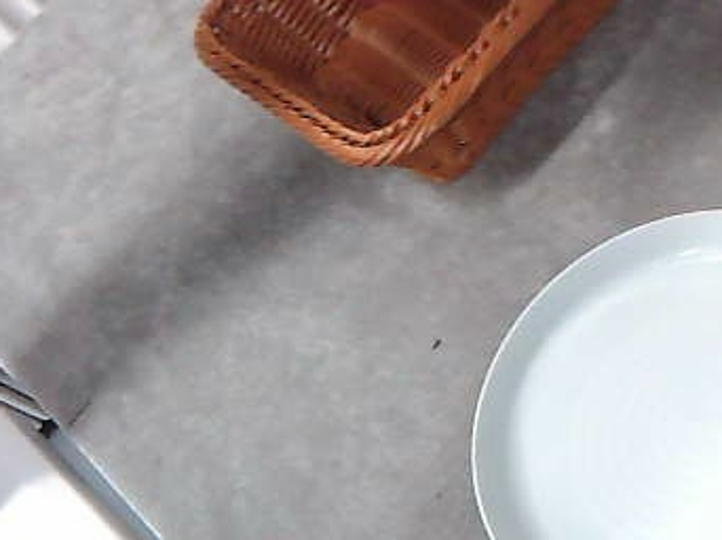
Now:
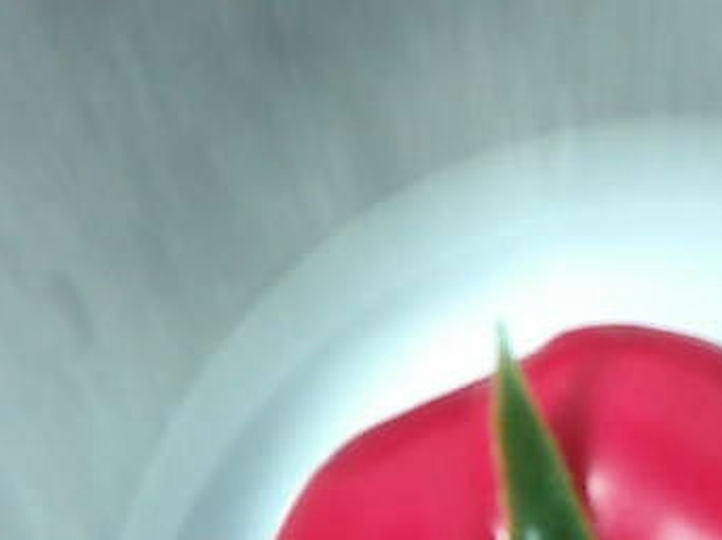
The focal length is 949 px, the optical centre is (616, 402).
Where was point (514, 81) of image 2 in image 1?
[610, 217]
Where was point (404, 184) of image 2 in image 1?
[571, 264]
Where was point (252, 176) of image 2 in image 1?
[509, 276]
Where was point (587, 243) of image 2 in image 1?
[646, 260]
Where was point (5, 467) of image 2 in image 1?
[415, 409]
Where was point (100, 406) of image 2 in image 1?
[454, 375]
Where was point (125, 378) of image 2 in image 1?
[463, 363]
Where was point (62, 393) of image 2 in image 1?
[437, 375]
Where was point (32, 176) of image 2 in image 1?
[418, 298]
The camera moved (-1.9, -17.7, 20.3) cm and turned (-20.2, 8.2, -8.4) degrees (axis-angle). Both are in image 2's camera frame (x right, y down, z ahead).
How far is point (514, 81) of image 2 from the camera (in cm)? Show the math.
Match in image 1: (610, 217)
Lens distortion: small
Corrected for the turn = (610, 217) rotated by (20.2, -8.2, 8.4) degrees = (520, -186)
Disparity in y = -186 - 81 = -267 px
Pixels from centre = -186 - 402 = -588 px
Depth = (focal length * move down - pixels from centre * move ahead) / disparity = (949 * (-17.7) - (-588) * 20.3) / (-267) = (-16797.3 - (-11936.4)) / (-267) = -4860.9 / (-267) = 18.2 cm
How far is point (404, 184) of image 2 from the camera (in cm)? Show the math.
Match in image 1: (571, 264)
Lens distortion: small
Corrected for the turn = (571, 264) rotated by (20.2, -8.2, 8.4) degrees = (468, -135)
Disparity in y = -135 - 184 = -319 px
Pixels from centre = -135 - 402 = -537 px
Depth = (focal length * move down - pixels from centre * move ahead) / disparity = (949 * (-17.7) - (-537) * 20.3) / (-319) = (-16797.3 - (-10901.1)) / (-319) = -5896.2 / (-319) = 18.5 cm
